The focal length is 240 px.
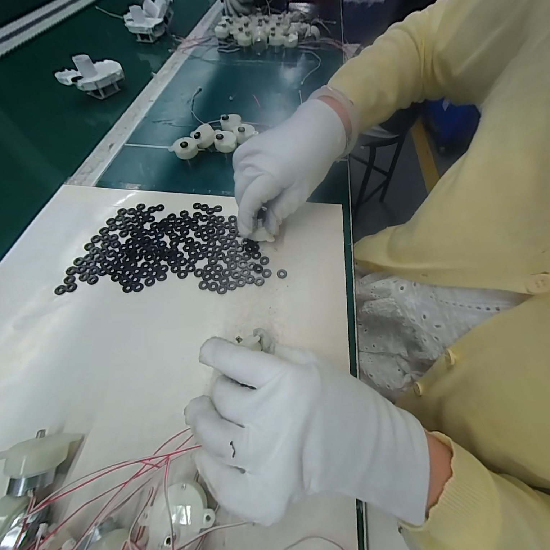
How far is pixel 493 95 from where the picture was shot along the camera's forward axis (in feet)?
0.69

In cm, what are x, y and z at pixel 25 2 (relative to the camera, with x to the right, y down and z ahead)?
(-90.3, -98.7, 86.9)

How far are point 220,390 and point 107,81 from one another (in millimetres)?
567

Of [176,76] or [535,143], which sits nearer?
[535,143]

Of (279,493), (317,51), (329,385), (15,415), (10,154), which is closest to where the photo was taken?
(279,493)

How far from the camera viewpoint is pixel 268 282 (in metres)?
0.26

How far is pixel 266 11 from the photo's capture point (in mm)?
606

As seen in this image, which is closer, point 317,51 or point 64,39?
point 317,51

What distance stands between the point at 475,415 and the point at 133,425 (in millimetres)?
265

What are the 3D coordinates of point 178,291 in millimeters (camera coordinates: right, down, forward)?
(-101, 18, 251)

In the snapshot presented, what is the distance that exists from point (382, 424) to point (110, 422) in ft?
0.68

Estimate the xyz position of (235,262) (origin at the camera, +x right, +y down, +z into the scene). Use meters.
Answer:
(-0.044, -0.014, 0.268)

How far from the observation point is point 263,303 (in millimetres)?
245

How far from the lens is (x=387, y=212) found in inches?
53.40

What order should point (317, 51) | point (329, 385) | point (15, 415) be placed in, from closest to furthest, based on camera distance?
point (329, 385)
point (15, 415)
point (317, 51)

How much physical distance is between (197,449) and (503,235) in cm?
25.1

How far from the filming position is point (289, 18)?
575 mm

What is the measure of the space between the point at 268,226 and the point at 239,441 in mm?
188

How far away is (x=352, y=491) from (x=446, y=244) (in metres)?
0.19

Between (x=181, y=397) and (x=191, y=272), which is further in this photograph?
(x=191, y=272)

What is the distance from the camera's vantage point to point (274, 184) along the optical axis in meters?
0.23

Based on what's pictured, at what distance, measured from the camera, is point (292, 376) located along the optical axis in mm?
159

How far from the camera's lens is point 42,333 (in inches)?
9.03
